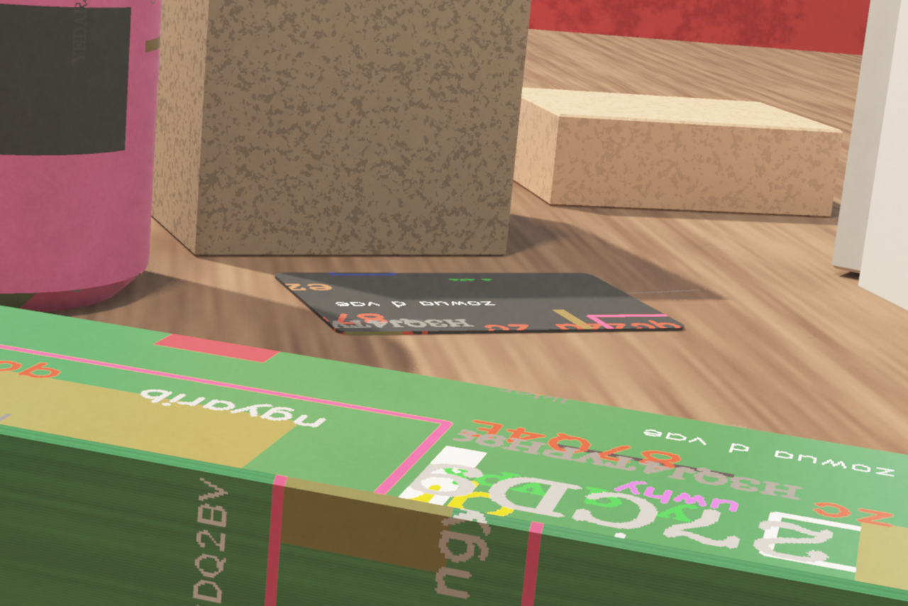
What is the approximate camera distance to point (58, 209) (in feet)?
1.162

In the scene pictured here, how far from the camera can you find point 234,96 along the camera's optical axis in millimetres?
421

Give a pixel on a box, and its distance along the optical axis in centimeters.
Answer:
(674,154), 54.9 centimeters

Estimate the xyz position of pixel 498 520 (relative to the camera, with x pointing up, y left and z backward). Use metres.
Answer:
(-0.022, -0.004, -0.173)

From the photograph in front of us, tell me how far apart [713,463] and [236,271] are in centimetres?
23.8

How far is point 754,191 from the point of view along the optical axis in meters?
0.559

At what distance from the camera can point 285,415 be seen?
199mm

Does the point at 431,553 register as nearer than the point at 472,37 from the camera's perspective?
Yes

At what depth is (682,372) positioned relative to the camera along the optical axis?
1.193 ft

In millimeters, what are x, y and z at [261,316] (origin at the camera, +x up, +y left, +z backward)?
(-3, 43, -377)

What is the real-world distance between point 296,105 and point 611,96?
19.5cm

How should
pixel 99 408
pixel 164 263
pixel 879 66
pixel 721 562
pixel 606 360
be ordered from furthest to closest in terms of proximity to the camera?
pixel 879 66
pixel 164 263
pixel 606 360
pixel 99 408
pixel 721 562

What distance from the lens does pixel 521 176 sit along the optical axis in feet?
1.882

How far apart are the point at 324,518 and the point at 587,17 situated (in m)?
3.070

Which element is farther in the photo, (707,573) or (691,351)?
(691,351)

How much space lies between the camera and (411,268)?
43.8 centimetres

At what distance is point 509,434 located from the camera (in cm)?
19.9
